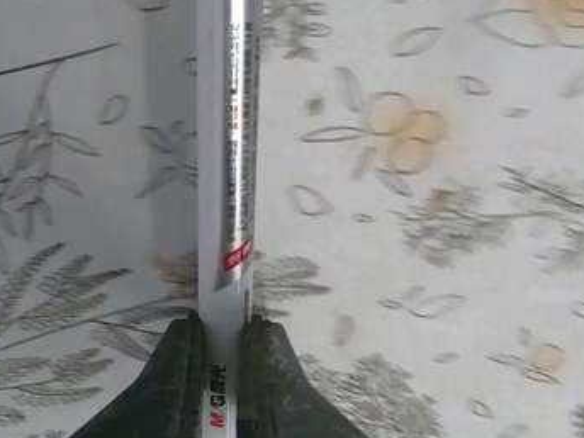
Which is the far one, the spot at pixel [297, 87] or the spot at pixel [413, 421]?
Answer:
spot at pixel [413, 421]
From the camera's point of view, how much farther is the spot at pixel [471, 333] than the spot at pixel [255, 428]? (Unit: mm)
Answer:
79
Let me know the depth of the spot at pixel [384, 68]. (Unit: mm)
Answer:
140
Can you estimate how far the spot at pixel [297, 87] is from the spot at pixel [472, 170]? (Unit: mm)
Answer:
40
